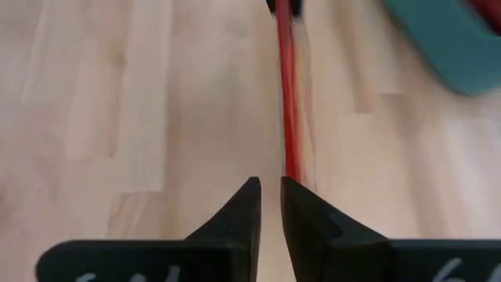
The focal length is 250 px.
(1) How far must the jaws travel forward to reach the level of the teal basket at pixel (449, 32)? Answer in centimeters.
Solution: 20.0 cm.
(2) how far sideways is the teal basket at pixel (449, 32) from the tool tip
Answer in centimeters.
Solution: Right by 20.6 cm.
